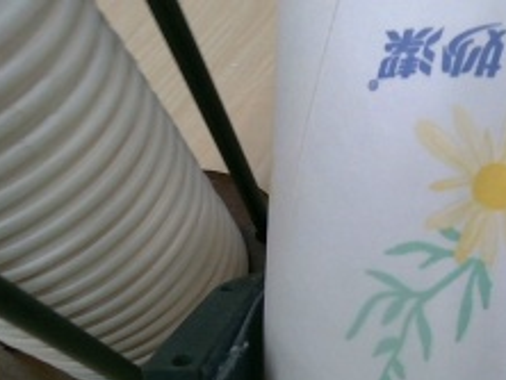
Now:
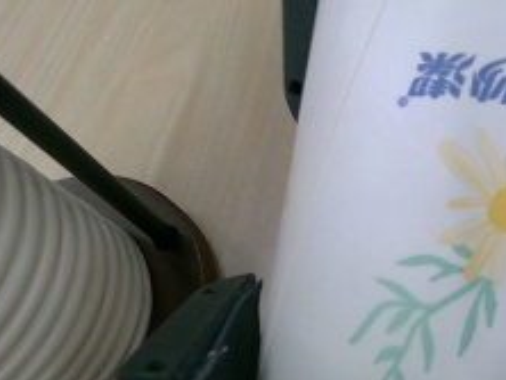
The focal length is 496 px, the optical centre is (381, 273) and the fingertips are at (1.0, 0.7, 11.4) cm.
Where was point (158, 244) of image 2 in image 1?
[258, 235]
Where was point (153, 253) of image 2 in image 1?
[253, 242]
